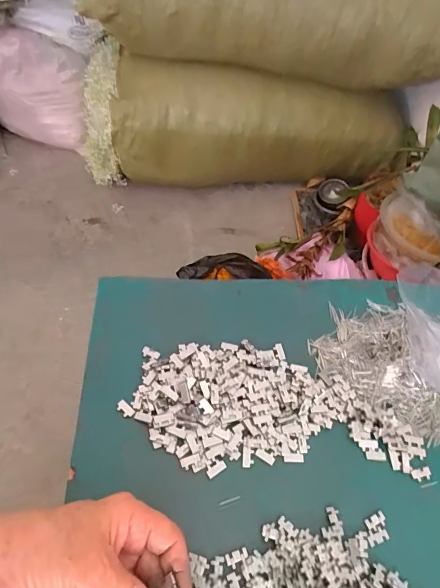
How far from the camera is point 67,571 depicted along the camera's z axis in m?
0.221

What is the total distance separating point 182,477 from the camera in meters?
0.330

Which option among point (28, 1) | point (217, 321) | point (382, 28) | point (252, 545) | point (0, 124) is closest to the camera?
point (252, 545)

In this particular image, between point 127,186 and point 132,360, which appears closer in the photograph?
point 132,360

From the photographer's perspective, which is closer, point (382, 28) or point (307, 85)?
point (382, 28)

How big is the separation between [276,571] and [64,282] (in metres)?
1.163

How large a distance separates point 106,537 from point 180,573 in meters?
0.060

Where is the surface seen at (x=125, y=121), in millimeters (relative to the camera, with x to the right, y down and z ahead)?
(-300, -545, 1282)

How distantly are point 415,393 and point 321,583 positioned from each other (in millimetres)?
190

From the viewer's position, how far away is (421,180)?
954 millimetres

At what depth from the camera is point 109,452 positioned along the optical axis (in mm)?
338

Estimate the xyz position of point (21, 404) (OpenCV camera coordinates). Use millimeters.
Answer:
(-530, 294, 1037)

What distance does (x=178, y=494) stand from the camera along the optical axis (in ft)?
1.056

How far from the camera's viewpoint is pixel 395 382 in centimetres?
37.9

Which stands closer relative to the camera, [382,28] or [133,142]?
[382,28]

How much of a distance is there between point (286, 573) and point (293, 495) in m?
0.057

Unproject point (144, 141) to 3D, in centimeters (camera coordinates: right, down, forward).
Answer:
(-24.2, -48.9, 129.7)

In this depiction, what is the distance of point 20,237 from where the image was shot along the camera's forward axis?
53.73 inches

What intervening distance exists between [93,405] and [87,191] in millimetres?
1327

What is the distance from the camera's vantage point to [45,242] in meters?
1.363

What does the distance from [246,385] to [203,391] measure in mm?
44

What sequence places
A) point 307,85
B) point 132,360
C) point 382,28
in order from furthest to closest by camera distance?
1. point 307,85
2. point 382,28
3. point 132,360

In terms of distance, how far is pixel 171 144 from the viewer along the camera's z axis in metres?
1.318
